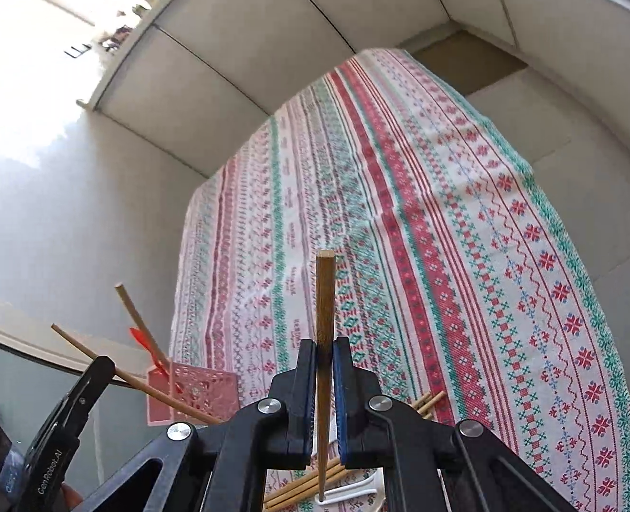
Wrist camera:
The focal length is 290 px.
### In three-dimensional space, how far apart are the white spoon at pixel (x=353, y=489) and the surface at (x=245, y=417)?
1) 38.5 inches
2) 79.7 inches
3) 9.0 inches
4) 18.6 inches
3)

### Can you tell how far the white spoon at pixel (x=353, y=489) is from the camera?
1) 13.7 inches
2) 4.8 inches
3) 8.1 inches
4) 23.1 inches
3)

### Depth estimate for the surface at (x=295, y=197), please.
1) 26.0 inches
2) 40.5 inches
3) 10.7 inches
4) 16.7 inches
4)

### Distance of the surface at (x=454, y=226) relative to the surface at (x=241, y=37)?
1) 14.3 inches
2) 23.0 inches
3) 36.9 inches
3)

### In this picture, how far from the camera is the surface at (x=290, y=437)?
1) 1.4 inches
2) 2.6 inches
2)

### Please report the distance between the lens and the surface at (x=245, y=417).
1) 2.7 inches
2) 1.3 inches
1)

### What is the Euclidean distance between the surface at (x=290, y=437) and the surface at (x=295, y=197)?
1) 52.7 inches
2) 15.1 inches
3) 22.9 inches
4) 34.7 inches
2)

